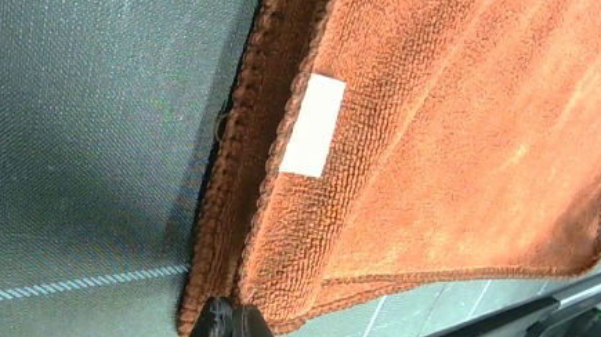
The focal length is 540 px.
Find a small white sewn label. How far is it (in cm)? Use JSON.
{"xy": [308, 145], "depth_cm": 14.7}
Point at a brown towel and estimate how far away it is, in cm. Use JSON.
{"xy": [506, 46], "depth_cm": 18.4}
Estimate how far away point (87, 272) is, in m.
0.133
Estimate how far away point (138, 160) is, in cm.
12.5
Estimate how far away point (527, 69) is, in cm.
20.1
